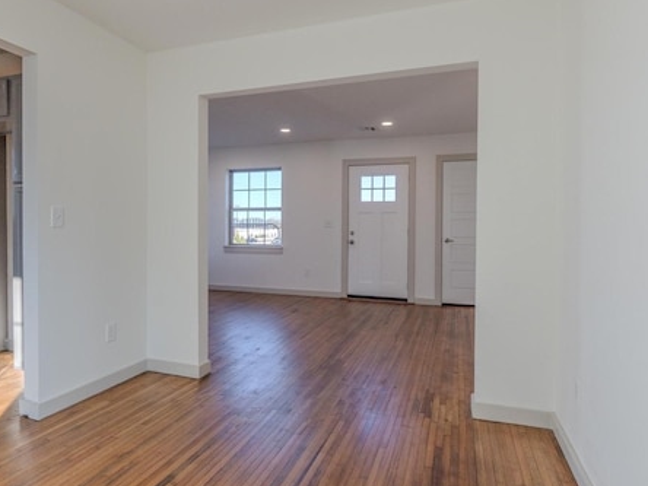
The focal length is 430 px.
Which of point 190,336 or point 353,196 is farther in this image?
point 353,196

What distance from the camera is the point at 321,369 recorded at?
3418mm

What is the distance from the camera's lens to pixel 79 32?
263cm

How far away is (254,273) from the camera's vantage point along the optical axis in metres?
7.13

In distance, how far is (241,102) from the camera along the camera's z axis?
438cm

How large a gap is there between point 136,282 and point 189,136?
1.17 meters

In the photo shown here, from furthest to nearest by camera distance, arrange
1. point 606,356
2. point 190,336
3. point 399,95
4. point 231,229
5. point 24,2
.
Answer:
point 231,229
point 399,95
point 190,336
point 24,2
point 606,356

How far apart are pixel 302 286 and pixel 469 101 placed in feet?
12.2

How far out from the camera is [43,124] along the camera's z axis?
2.41 meters

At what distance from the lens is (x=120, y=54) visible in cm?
297

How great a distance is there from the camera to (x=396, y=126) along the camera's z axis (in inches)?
221

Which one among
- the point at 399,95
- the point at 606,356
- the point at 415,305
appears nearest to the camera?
the point at 606,356

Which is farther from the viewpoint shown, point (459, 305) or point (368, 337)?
point (459, 305)

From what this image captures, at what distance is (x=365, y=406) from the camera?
8.98 ft

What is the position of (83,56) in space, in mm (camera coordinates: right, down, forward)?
(-1547, -1201, 2676)

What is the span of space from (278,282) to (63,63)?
15.9 feet

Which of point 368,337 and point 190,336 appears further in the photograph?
point 368,337

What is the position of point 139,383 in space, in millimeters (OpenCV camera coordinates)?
(-1329, 1005, 3059)

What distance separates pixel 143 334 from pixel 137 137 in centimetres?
151

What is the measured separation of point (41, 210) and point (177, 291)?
1103mm

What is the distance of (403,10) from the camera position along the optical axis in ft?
8.56

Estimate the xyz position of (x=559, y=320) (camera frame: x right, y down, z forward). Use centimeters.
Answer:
(124, 41, 234)

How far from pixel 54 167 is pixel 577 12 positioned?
114 inches
